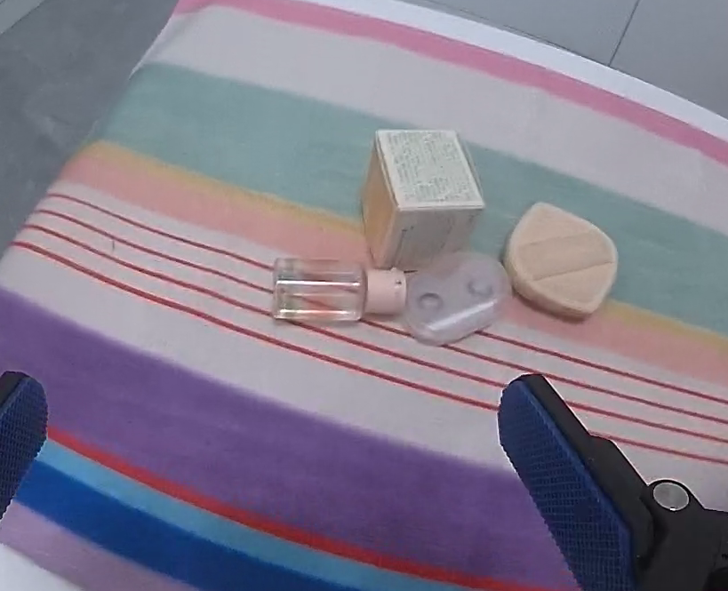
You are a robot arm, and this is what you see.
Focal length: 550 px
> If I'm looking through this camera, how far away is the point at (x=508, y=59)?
It's 0.391 m away.
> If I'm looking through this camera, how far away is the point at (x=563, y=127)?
It's 0.359 m away.
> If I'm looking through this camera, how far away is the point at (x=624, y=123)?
It's 0.375 m away.
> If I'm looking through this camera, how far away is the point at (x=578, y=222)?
It's 0.294 m away.
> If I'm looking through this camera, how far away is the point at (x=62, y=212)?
It's 0.262 m away.
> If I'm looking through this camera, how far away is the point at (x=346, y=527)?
It's 0.216 m away.
